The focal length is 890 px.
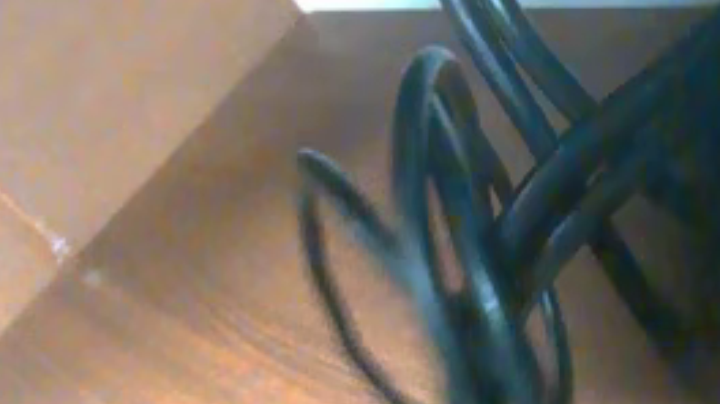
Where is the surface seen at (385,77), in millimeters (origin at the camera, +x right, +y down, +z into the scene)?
(29, -125, 918)

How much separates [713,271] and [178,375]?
447 mm

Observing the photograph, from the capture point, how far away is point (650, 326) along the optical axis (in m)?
0.51

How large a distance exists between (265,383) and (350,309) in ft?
0.28

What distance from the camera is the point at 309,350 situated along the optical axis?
2.222ft

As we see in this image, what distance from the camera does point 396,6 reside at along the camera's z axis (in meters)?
1.02

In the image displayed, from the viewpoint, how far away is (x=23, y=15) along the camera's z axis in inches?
37.71

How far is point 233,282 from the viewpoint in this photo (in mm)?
807

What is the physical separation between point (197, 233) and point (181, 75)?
240 mm

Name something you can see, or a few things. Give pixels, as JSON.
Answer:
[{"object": "cables", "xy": [473, 298]}]

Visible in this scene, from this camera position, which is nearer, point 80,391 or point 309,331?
point 309,331

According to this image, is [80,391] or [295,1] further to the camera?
[295,1]

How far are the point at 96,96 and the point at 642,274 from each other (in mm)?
676

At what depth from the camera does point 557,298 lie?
0.57 m

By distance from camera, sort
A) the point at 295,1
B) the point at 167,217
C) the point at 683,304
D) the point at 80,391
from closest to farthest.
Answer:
the point at 683,304, the point at 80,391, the point at 167,217, the point at 295,1

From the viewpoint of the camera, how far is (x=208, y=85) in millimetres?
1088

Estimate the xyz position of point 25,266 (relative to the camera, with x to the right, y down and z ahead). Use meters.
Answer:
(-0.353, 0.071, 0.992)

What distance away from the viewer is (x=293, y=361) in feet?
2.24
